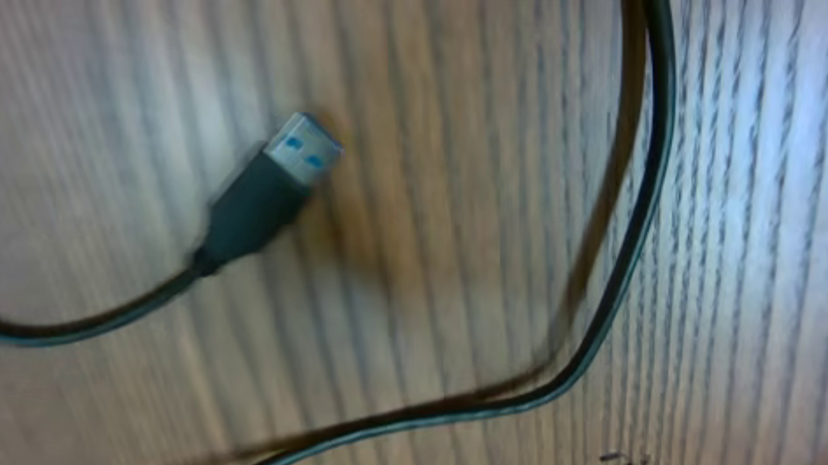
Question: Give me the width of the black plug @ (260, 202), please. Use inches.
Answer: 0.6 inches.

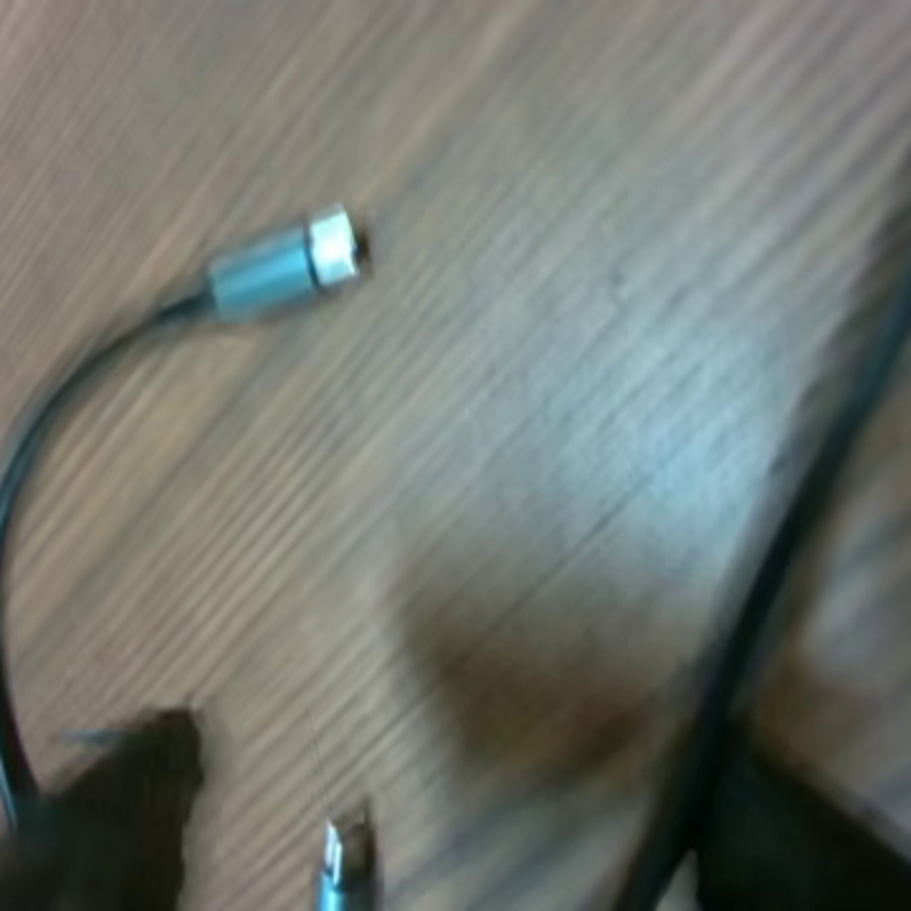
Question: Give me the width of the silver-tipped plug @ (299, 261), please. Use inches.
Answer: 0.5 inches.

